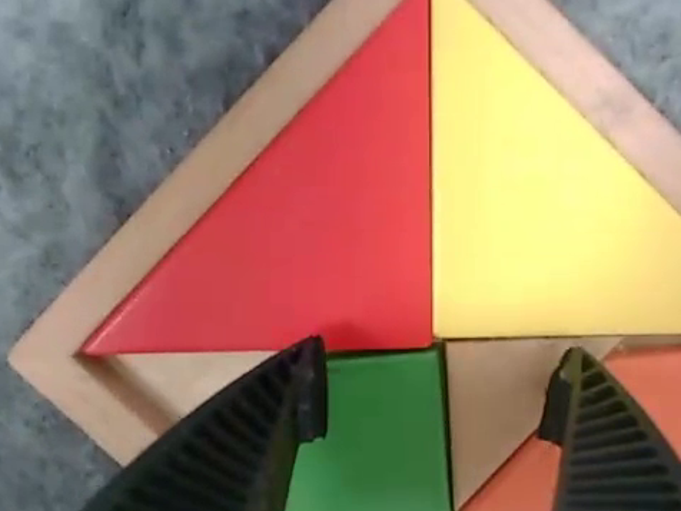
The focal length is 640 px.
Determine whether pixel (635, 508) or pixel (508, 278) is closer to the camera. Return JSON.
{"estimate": "pixel (635, 508)"}
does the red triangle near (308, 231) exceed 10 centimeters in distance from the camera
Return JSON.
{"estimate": true}
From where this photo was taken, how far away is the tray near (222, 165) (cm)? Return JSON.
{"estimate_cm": 13}
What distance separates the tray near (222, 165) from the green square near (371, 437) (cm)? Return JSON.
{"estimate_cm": 6}
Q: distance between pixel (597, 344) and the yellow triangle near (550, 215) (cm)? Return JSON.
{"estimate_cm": 3}
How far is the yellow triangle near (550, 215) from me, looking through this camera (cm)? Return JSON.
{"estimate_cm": 12}
